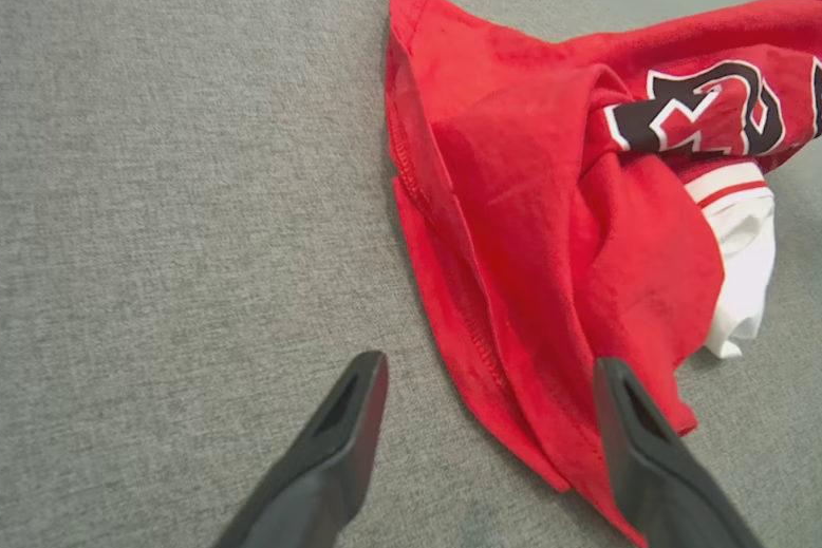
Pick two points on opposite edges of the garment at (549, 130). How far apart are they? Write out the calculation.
Real span ≈ 17.3 cm
Endpoints: (388, 41), (774, 255)
Apparent span = √((774 − 388)² + (255 − 41)²) = 441 px
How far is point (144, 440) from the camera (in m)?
0.114
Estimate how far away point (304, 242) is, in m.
0.154
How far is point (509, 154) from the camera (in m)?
0.158
